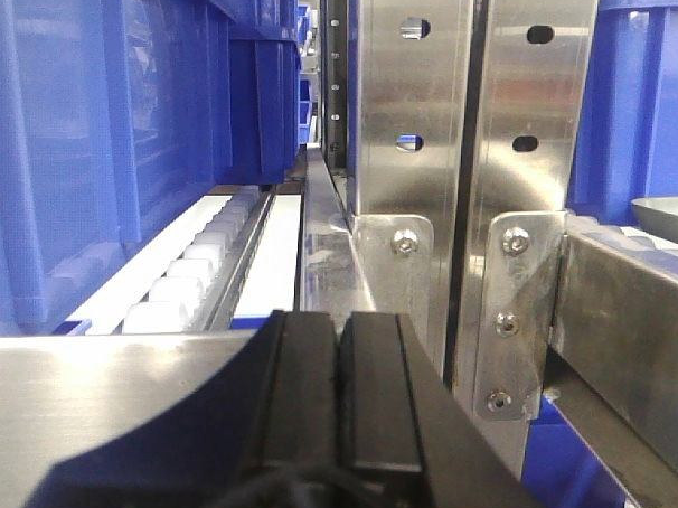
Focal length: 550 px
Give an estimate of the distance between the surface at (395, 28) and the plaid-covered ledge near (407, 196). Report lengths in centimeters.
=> I can't find the plaid-covered ledge in this picture.
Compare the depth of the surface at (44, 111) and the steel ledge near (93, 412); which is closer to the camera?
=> Looks like the steel ledge near (93, 412).
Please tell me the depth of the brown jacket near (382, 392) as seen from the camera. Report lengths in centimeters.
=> I don't see a brown jacket.
